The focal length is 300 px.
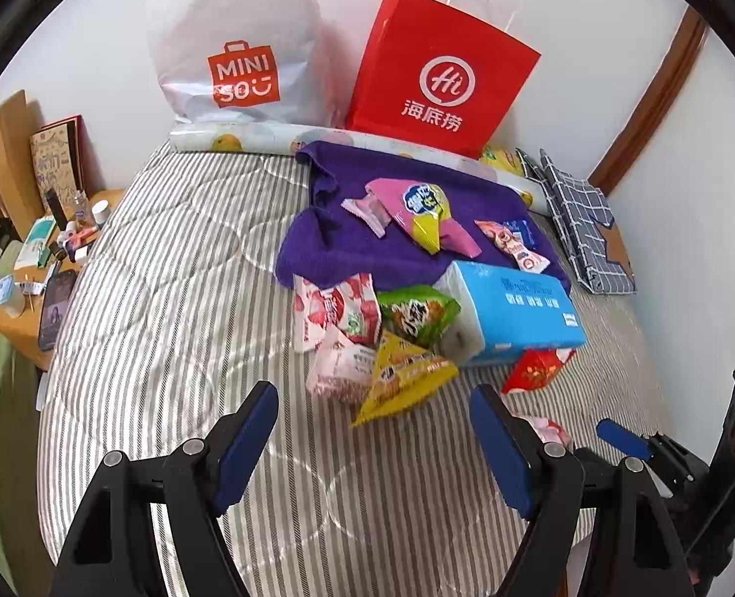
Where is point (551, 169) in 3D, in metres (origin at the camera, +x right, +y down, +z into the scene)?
(0.340, -0.244, 0.455)

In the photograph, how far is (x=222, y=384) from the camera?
197 millimetres

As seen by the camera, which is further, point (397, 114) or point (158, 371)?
point (397, 114)

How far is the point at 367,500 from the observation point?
0.582ft

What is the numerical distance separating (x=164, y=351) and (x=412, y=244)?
267mm

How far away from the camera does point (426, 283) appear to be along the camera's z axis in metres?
0.281

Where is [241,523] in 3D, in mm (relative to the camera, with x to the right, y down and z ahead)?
(-83, 144, 144)

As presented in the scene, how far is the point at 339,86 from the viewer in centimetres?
43.4

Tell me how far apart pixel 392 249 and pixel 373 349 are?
0.393 feet

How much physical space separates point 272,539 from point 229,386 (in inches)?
4.43

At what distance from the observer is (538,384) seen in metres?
0.245

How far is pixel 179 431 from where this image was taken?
16.6cm

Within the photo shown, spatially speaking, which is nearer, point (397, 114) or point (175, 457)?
point (175, 457)

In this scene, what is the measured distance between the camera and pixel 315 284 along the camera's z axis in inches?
10.06

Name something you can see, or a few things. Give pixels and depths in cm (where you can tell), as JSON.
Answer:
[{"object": "white plastic bag", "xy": [230, 54]}, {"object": "red paper bag", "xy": [442, 70], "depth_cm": 33.4}]

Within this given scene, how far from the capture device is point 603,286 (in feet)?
1.330

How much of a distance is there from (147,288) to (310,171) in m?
0.210

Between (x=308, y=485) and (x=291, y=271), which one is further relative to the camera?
(x=291, y=271)
